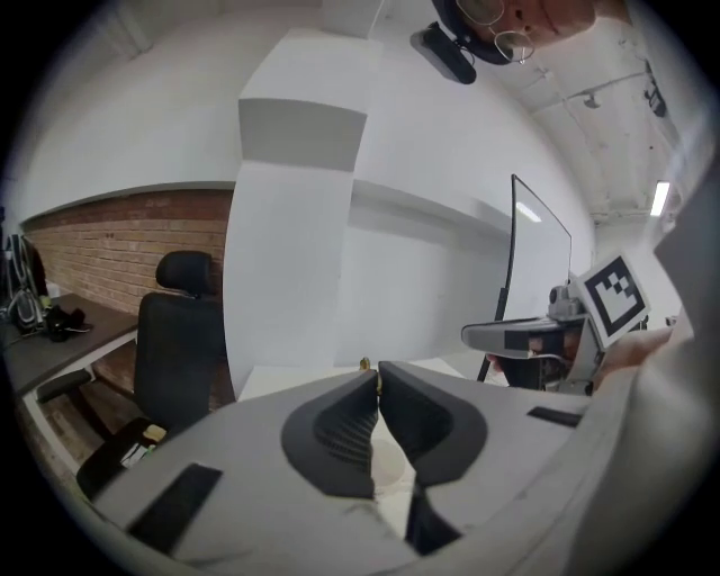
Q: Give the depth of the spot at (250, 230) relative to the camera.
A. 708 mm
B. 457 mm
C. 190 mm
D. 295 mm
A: B. 457 mm
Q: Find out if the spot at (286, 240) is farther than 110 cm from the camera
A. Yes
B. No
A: B. No
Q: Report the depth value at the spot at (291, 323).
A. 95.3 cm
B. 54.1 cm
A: B. 54.1 cm
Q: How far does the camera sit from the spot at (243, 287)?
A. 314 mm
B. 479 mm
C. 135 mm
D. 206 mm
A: B. 479 mm
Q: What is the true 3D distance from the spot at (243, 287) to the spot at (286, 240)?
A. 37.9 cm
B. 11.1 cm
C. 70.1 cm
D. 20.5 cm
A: D. 20.5 cm
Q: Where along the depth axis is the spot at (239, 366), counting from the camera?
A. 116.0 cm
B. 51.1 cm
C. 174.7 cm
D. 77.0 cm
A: B. 51.1 cm
